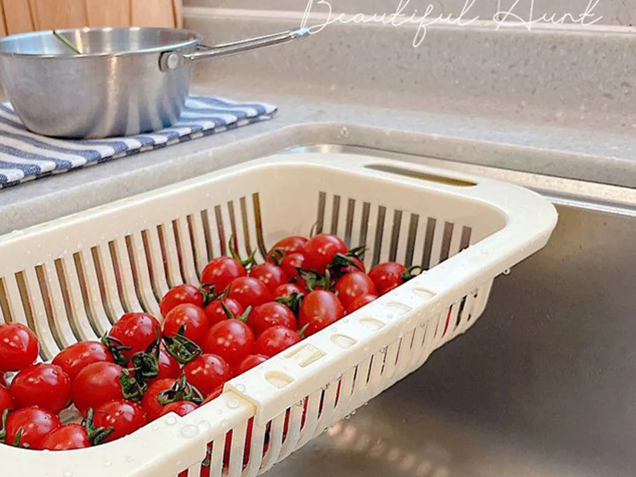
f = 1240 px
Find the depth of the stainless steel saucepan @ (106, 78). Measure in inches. Looks like 37.9 inches.
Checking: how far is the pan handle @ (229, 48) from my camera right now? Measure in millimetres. I'd estimate 981 millimetres.
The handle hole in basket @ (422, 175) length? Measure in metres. Maybe 0.090 metres.
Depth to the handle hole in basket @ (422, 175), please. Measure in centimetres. Its depth is about 98.2 centimetres.
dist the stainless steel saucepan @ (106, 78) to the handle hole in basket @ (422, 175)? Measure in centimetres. Roughly 25.9 centimetres in a straight line.
